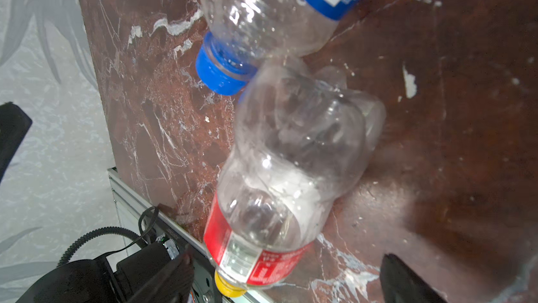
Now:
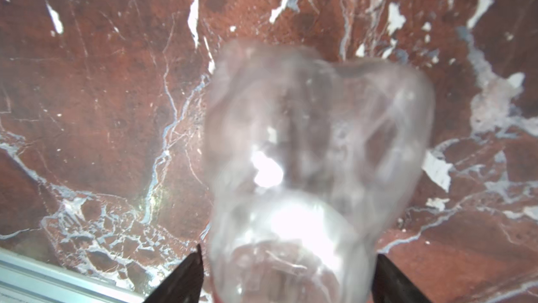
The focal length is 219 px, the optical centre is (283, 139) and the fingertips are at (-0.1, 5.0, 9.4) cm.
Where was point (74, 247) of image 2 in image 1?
out of view
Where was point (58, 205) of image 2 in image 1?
[338, 273]
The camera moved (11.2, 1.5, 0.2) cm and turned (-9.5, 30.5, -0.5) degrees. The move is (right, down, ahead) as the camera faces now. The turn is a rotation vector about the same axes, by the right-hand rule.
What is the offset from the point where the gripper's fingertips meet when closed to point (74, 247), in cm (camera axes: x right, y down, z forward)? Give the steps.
Match in image 1: out of view, so can't triangulate
Estimated depth ≈ 16.6 cm
Right of the camera ≈ -16.0 cm
Down from the camera ≈ 7.7 cm
From the fingertips = (right, down, depth) - fingertips = (-16.0, 7.7, 16.6) - (-0.1, 5.0, 9.4) = (-15.9, 2.7, 7.2) cm
Would closing now pinch that exact spot? no
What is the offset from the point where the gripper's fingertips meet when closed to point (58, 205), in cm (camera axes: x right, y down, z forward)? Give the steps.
Match in image 1: (338, 273)
Lens distortion: small
Corrected for the turn = (338, 273) rotated by (9.5, -30.5, 0.5) degrees = (218, 228)
Shift in x = 218 - 58 = 160 px
Pixels from centre = 218 - 283 = -65 px
Depth = (focal length × move right - pixels from centre × move ahead) / shift = (219 × 11.2 - (-65) × 0.2) / 160 = (2452.8 - (-13)) / 160 = 2465.8 / 160 = 15.4 cm
Right of the camera ≈ -15.9 cm
Down from the camera ≈ 4.4 cm
From the fingertips = (right, down, depth) - fingertips = (-15.9, 4.4, 15.4) - (-0.1, 5.0, 9.4) = (-15.8, -0.6, 6.0) cm
Would closing now pinch that exact spot? no
